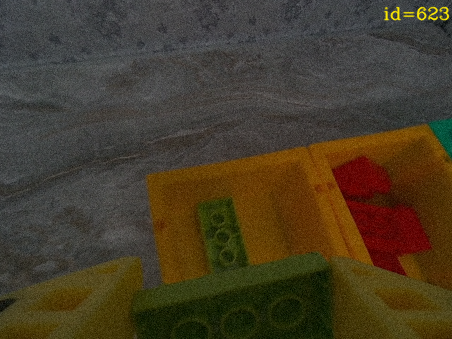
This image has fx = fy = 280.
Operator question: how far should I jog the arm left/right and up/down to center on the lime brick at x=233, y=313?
Right by 0 millimetres; down by 5 millimetres.
